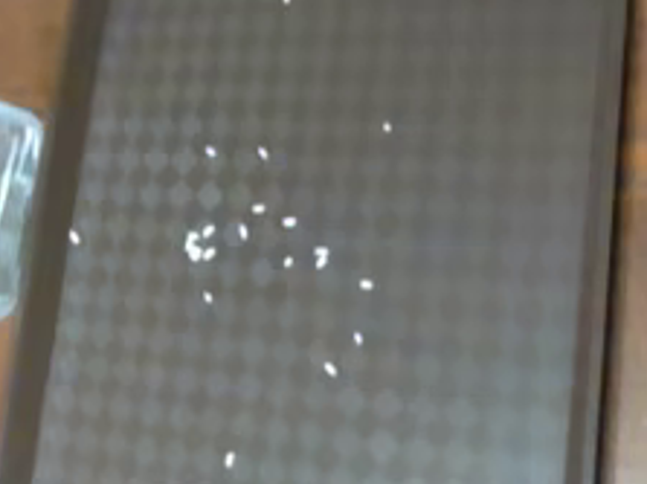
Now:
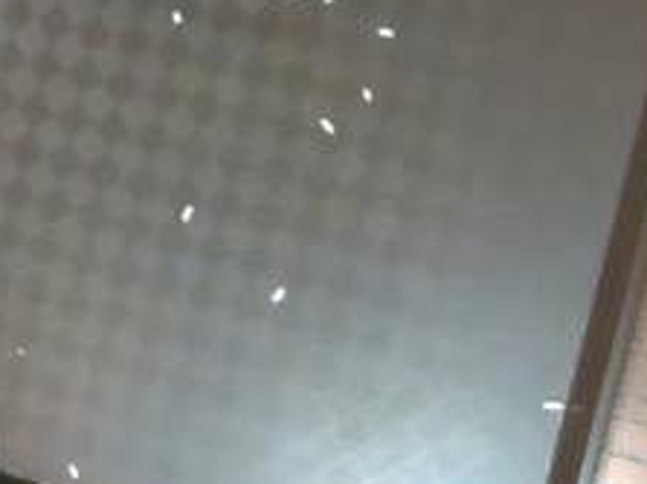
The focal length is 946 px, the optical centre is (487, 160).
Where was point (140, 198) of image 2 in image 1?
[192, 451]
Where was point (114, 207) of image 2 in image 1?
[173, 461]
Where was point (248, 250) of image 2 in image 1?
out of view
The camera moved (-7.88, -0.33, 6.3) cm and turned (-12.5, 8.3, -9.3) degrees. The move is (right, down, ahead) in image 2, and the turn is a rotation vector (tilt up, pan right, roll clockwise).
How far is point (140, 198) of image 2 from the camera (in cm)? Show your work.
Match in image 1: (192, 451)
Lens distortion: small
Without the rotation = (192, 451) rotated by (12.5, -8.3, 9.3) degrees = (20, 184)
Disparity in x = 20 − 140 = -120 px
Pixels from centre = 20 − 487 = -467 px
Depth = (focal length × move right − pixels from centre × move ahead) ÷ disparity = (946 × (-7.88) − (-467) × 6.3) ÷ (-120) = (-7454.48 − (-2942.1)) ÷ (-120) = -4512.38 ÷ (-120) = 37.6 cm
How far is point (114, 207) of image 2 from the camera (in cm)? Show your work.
Match in image 1: (173, 461)
Lens distortion: small
Without the rotation = (173, 461) rotated by (12.5, -8.3, 9.3) degrees = (-2, 191)
Disparity in x = -2 − 114 = -116 px
Pixels from centre = -2 − 487 = -489 px
Depth = (focal length × move right − pixels from centre × move ahead) ÷ disparity = (946 × (-7.88) − (-489) × 6.3) ÷ (-116) = (-7454.48 − (-3080.7)) ÷ (-116) = -4373.78 ÷ (-116) = 37.7 cm
